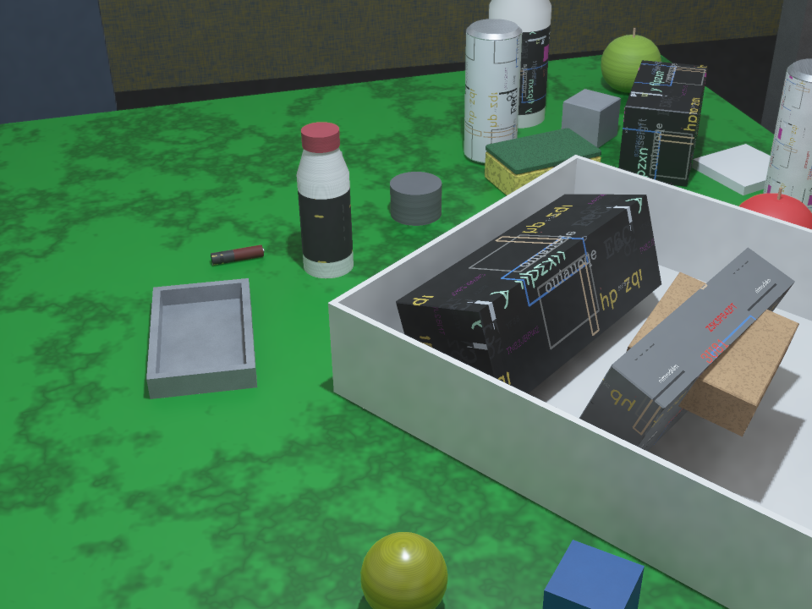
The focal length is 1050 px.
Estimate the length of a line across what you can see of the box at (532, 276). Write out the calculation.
Physical span ≈ 10.5 cm
Endpoints: (505, 232), (579, 350)
Apparent span = sqrt((579 - 505)^2 + (350 - 232)^2) = 139 px
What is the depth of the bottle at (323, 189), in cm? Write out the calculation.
Physical span ≈ 12.9 cm
Endpoints: (319, 122), (329, 277)
Apparent span = sqrt((329 - 319)^2 + (277 - 122)^2) = 155 px
Distance from the camera = focal length * physical span / apparent span = 1050 * 12.9 / 155 = 87.4 cm
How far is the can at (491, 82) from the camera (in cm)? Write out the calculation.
Physical span ≈ 11.7 cm
Endpoints: (490, 143), (494, 19)
Apparent span = sqrt((494 - 490)^2 + (143 - 19)^2) = 124 px
Distance from the camera = focal length * physical span / apparent span = 1050 * 11.7 / 124 = 99.1 cm
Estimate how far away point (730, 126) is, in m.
1.118
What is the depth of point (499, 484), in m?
0.659
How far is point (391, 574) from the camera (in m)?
0.544
